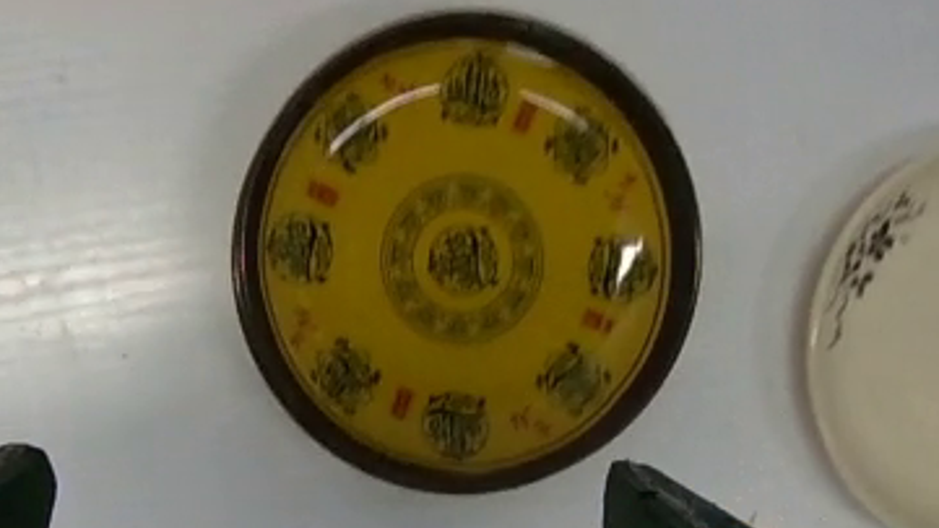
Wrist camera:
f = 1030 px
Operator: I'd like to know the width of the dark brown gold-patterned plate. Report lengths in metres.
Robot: 0.153 m.
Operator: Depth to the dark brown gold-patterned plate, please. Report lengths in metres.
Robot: 0.339 m.
